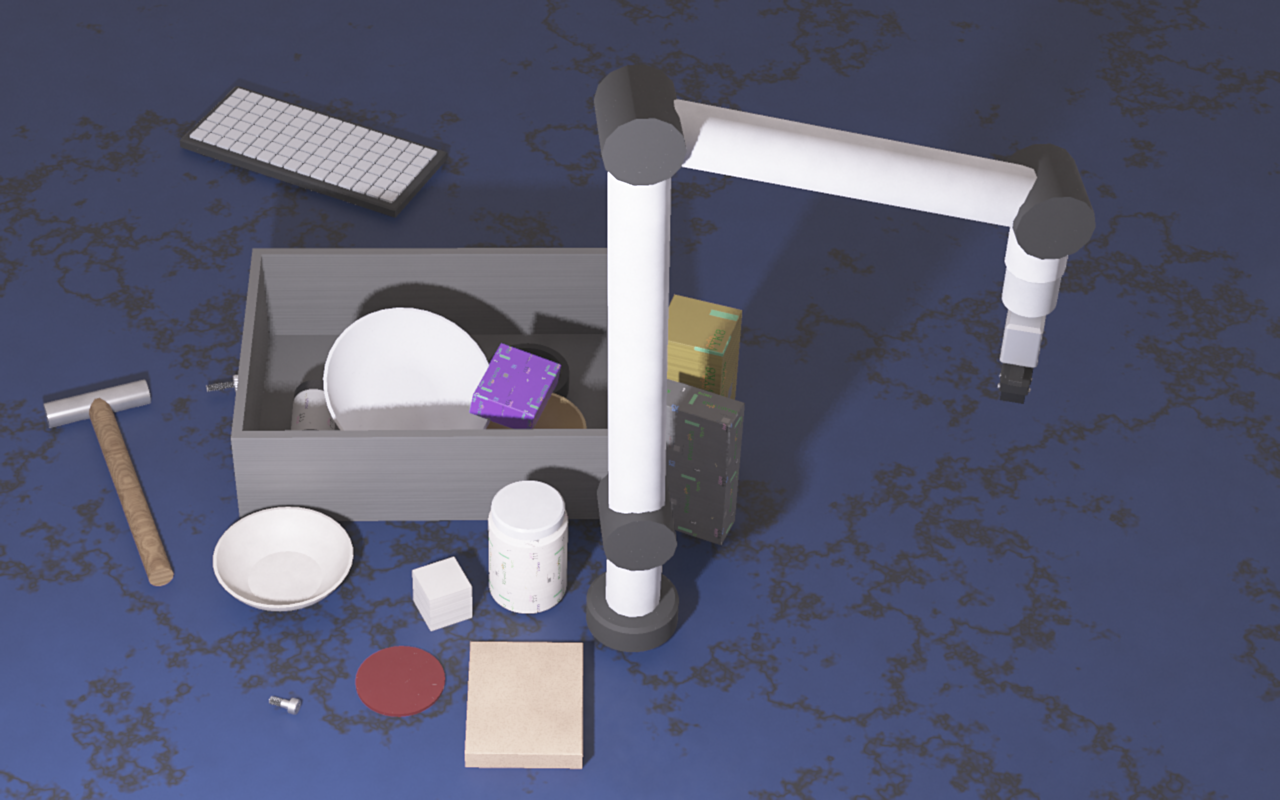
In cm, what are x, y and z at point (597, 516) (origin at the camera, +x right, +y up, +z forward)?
(-4.4, -12.2, 253.9)

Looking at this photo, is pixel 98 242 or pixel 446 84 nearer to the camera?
pixel 98 242

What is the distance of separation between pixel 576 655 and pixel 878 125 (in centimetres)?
98.4

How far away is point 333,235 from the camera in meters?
2.870

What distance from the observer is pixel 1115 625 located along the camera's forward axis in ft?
8.057

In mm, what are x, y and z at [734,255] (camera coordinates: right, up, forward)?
(111, 170, 2868)

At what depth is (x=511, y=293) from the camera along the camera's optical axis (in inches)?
106.54

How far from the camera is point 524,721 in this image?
231.1 centimetres

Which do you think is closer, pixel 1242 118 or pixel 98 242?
pixel 98 242

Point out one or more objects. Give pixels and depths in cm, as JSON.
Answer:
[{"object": "keyboard", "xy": [314, 151], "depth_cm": 296.5}, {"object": "jar", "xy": [528, 547], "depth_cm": 236.9}]

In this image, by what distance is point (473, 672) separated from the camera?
92.65 inches

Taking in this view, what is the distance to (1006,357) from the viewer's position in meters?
2.200

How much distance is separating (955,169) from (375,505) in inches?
30.01

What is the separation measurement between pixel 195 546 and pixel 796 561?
617 mm

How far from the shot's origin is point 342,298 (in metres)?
2.700

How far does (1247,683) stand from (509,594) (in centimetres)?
73.6

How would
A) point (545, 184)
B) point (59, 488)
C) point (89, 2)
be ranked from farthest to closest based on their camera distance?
1. point (89, 2)
2. point (545, 184)
3. point (59, 488)

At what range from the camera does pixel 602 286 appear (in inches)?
106.49
